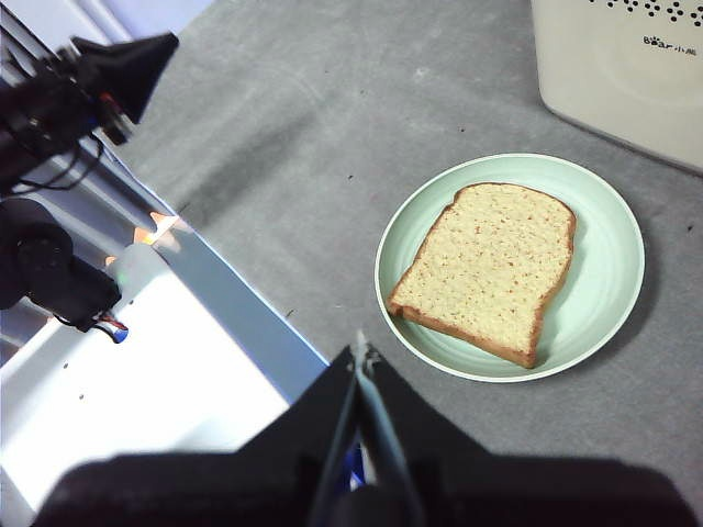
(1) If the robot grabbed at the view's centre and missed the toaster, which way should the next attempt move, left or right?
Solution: right
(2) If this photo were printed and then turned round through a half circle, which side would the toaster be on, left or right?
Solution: left
